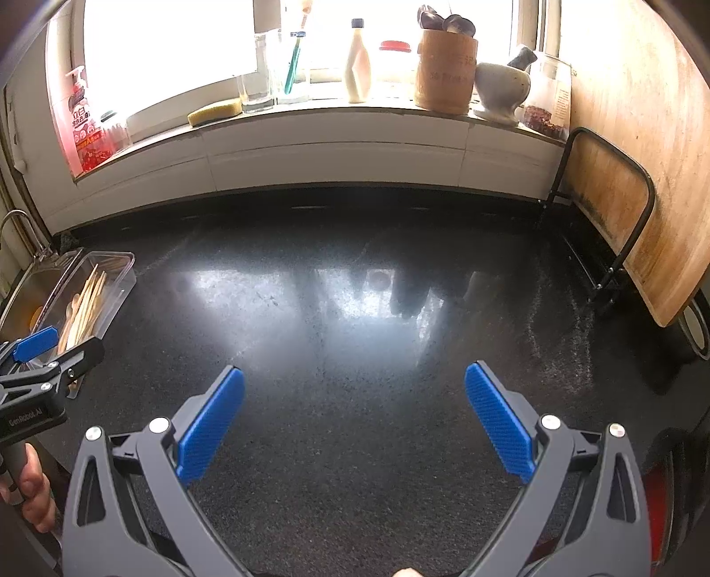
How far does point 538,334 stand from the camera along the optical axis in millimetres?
281

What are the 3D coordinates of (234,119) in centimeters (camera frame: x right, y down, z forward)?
(-19.8, -27.5, 34.2)

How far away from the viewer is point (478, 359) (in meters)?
0.265

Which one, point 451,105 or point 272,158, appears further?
point 272,158

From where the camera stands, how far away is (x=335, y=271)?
1.152 ft

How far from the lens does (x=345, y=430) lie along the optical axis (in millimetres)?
221

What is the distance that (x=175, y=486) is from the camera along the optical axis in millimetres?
41

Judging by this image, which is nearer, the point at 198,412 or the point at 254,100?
the point at 198,412

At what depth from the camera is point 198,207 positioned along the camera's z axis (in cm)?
44.8

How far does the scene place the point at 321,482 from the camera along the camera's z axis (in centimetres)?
18.8

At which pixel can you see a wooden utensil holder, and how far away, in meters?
(446, 76), 0.289 meters

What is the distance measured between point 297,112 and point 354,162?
12.6cm

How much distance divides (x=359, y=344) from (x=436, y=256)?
176 millimetres

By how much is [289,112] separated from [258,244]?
0.214m

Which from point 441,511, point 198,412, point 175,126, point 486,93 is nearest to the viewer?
point 198,412

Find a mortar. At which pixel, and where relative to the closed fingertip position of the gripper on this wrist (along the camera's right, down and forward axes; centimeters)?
[502, 91], offset (22.5, -34.6, 16.4)

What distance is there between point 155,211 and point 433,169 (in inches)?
21.96

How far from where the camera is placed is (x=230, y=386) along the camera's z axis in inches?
3.75

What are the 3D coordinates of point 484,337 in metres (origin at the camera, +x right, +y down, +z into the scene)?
(0.145, 0.053, 0.283)
